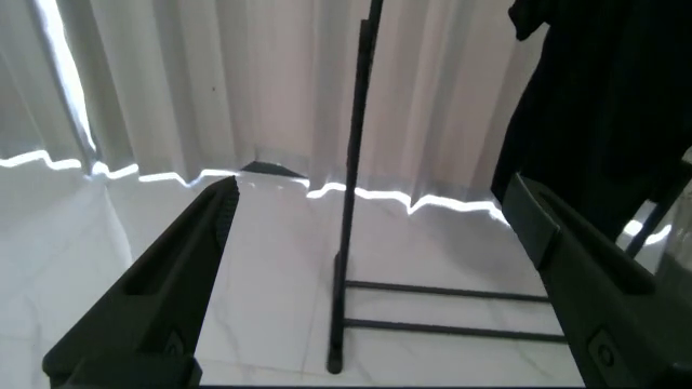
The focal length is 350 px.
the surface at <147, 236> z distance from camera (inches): 47.4
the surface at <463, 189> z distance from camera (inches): 64.1
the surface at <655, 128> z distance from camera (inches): 24.6
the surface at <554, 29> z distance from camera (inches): 28.9
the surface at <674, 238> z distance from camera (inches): 33.5
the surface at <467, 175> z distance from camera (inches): 62.8
